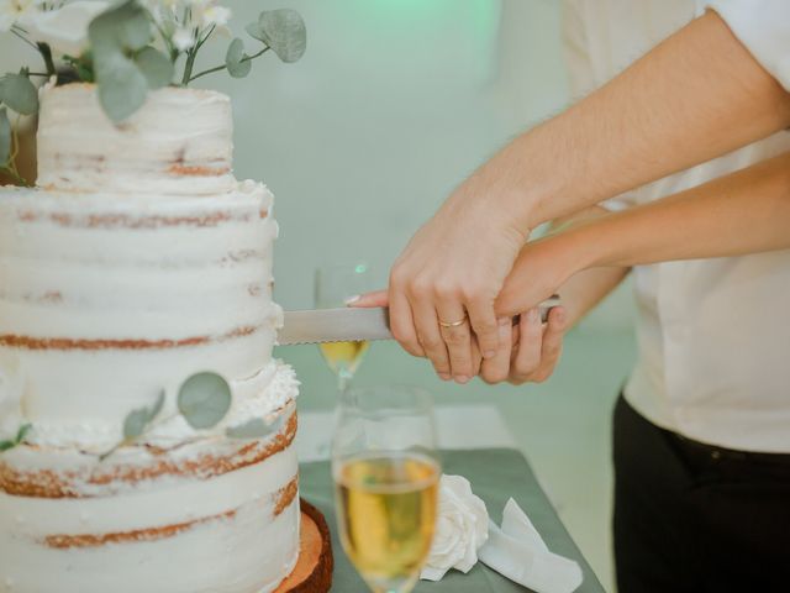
[request] Give the true size of the top cake tier near x=136, y=143 along its longest axis. (in mm) Tell me briefly.
[reply] Approximately 137 millimetres.
[request] Teleop here, how wide is the serrated cake knife near x=349, y=324 so I can set the jaws? (in mm) Tell me briefly.
[reply] My estimate is 29 millimetres.
[request] I'm about to grab the champagne glass with yellow wine near x=338, y=297. How wide is it? (in mm) Tell me briefly.
[reply] I'd put it at 62 millimetres.
[request] Tell me the distance from the viewpoint to the eucalyptus sprig near x=194, y=410. (in mm) Tell me briefly.
[reply] The eucalyptus sprig near x=194, y=410 sits about 902 millimetres away.
